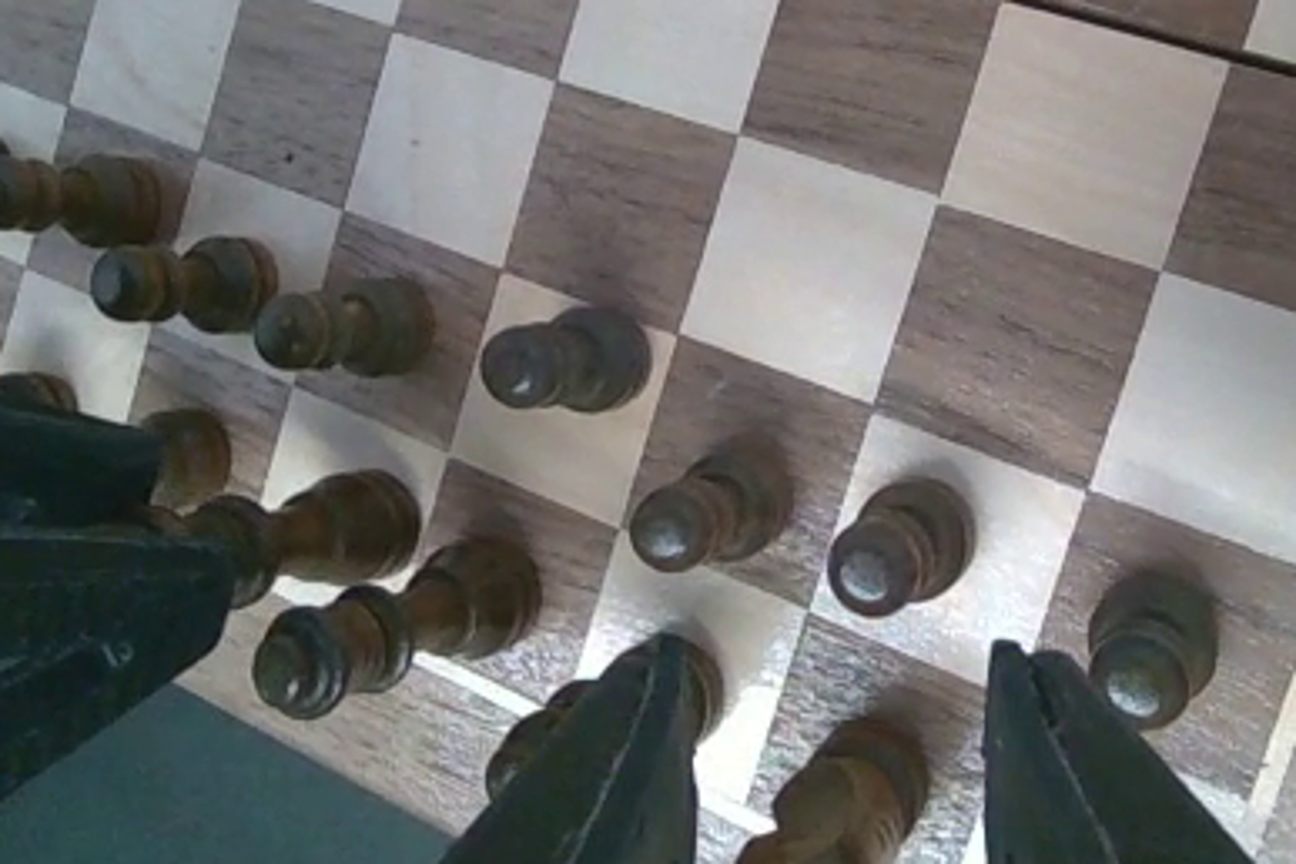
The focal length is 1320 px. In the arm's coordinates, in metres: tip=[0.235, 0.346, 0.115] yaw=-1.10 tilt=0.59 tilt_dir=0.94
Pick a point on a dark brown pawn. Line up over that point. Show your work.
Dark brown pawn: at (899, 557)
Going straight down, the gripper lands at: (1011, 558)
Error right in the image ≈ -0.009 m
Error up in the image ≈ 0.004 m
Image right, in the arm's axes = (cos(yaw), sin(yaw)) = (cos(-1.10), sin(-1.10)) = (0.454, -0.891)
Image up, in the arm's axes = (-sin(yaw), cos(yaw)) = (0.891, 0.454)
Move = error right × image right + error up × image up = -0.009 × (0.454, -0.891) + 0.004 × (0.891, 0.454) = (-0.001, 0.010) m
New position = tip + move = (0.235, 0.346) + (-0.001, 0.010) = (0.234, 0.356) m
Length of the move = √((-0.001)² + 0.010²) = 0.010 m
Lined up before moving (within 0.02 m)? 0.010 < 0.02, so yes
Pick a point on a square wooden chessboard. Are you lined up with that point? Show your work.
Square wooden chessboard: at (1250, 329)
Going straight down, the gripper lands at: (1011, 558)
Error right in the image ≈ 0.030 m
Error up in the image ≈ 0.031 m
Image right, in the arm's axes = (cos(yaw), sin(yaw)) = (cos(-1.10), sin(-1.10)) = (0.454, -0.891)
Image up, in the arm's axes = (-sin(yaw), cos(yaw)) = (0.891, 0.454)
Move = error right × image right + error up × image up = 0.030 × (0.454, -0.891) + 0.031 × (0.891, 0.454) = (0.041, -0.013) m
New position = tip + move = (0.235, 0.346) + (0.041, -0.013) = (0.276, 0.333) m
Length of the move = √(0.041² + (-0.013)²) = 0.043 m
Lined up (within 0.02 m)? 0.043 ≥ 0.02, so no
